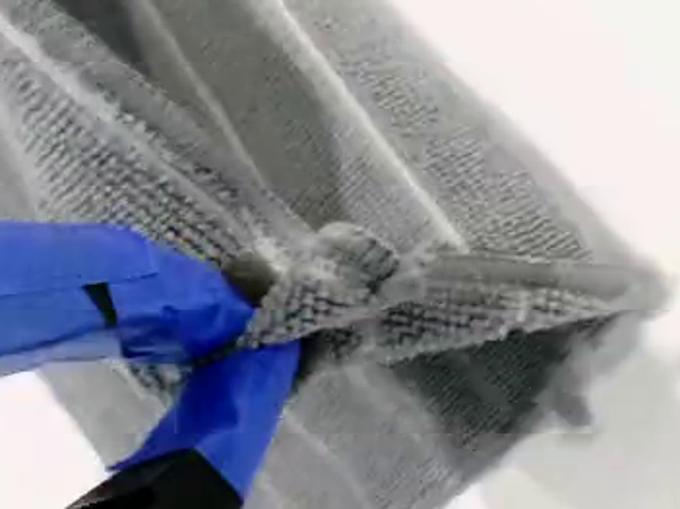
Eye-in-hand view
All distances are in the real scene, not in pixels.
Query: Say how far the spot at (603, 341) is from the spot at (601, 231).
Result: 2.3 cm
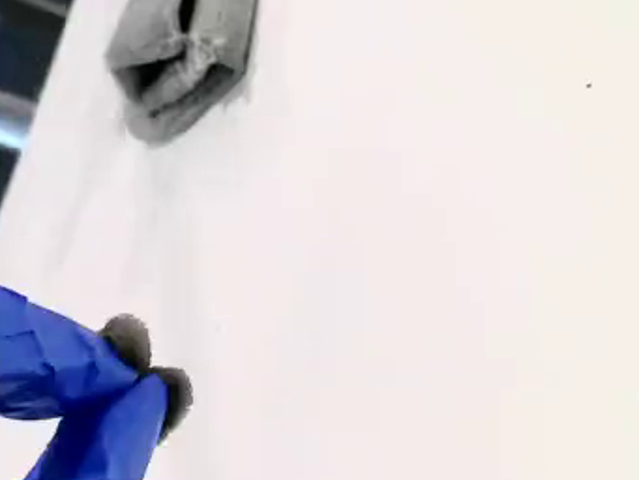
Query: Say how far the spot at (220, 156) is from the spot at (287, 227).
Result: 7.3 cm
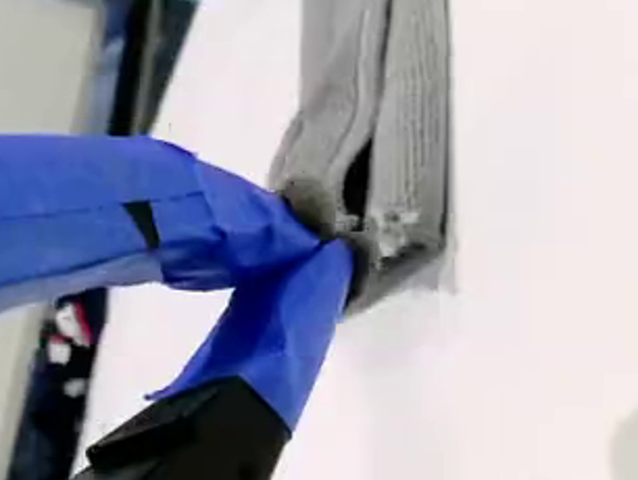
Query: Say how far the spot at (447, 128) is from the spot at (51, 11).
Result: 94.9 cm
